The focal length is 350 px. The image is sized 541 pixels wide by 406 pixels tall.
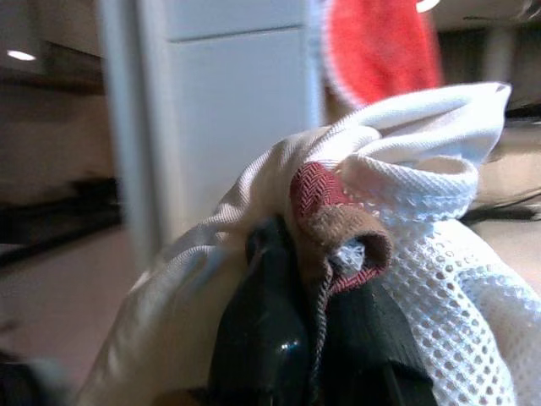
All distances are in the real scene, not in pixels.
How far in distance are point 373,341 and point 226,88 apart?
27.5 cm

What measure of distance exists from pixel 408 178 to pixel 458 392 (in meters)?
0.04

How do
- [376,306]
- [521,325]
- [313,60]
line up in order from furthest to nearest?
[313,60]
[521,325]
[376,306]

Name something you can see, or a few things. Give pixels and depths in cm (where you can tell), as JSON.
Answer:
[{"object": "white garment", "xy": [439, 255], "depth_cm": 7.7}, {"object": "red cloth", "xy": [375, 47]}]

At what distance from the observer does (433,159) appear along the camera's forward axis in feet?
0.30

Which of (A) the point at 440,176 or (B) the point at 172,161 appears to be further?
(B) the point at 172,161

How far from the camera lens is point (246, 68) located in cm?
28.7

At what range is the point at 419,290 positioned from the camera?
75 millimetres

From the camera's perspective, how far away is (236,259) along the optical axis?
0.347ft

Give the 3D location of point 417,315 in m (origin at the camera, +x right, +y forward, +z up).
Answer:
(0.031, 0.073, -0.023)

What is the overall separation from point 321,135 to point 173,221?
0.24 metres

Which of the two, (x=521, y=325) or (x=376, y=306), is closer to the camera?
(x=376, y=306)

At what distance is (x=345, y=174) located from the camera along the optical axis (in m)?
0.08

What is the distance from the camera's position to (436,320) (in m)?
0.07

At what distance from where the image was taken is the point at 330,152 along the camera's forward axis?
8.9 cm

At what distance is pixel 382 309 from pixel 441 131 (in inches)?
2.30

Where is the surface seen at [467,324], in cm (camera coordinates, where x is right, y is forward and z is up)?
(4.2, 7.4, -2.5)

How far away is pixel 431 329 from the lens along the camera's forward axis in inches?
2.85
